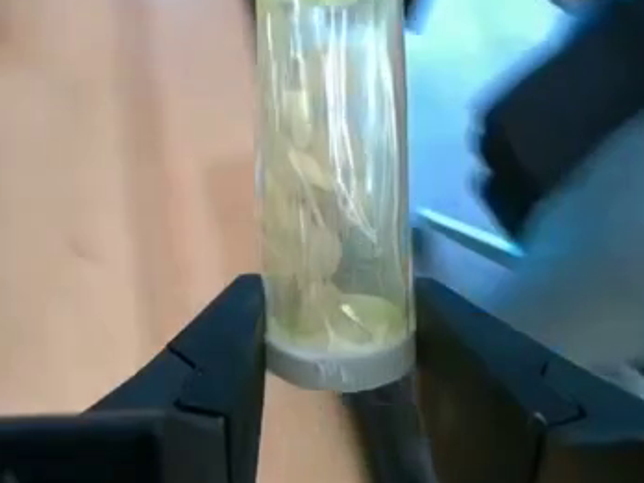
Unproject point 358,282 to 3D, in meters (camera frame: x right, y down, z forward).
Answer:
(0.005, 0.006, 0.093)

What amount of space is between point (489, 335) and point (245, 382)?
3.4 centimetres

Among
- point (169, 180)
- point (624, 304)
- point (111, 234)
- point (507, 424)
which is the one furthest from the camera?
point (624, 304)

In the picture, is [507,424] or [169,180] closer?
[507,424]

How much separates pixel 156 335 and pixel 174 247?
53 millimetres

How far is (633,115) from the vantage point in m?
0.746

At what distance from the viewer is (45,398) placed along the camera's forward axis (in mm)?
290

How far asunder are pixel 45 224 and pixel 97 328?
71 mm

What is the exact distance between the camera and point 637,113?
74.8cm

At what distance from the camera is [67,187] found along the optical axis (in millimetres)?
344

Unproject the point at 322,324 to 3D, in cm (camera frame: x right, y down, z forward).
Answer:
(0.0, 1.3, 9.4)

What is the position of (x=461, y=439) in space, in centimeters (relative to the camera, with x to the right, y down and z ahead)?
(2.0, 2.8, 8.8)

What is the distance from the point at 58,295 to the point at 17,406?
5.9 centimetres

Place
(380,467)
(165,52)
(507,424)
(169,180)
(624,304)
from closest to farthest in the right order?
(507,424), (380,467), (169,180), (165,52), (624,304)

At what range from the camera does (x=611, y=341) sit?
632 mm

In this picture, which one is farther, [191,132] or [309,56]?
[191,132]

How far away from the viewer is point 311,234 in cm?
9.2

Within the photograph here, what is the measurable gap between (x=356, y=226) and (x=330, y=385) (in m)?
0.025

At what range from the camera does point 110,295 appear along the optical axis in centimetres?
31.9

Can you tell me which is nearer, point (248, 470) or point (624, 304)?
point (248, 470)

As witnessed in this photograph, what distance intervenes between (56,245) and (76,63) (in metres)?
0.137

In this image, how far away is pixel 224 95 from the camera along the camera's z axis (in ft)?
1.301

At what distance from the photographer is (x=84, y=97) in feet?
1.232
